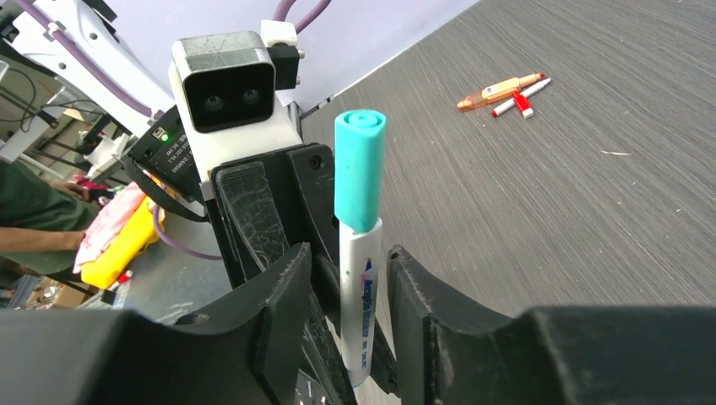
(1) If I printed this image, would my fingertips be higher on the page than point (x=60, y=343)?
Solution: Yes.
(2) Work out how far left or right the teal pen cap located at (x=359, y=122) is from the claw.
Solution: 0.4 cm to the right or so.
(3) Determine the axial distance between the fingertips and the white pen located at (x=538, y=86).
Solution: The white pen located at (x=538, y=86) is 33.5 cm ahead.
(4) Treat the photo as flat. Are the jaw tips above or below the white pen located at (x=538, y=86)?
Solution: The jaw tips appear below the white pen located at (x=538, y=86) in the photo.
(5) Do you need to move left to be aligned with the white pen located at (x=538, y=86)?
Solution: No.
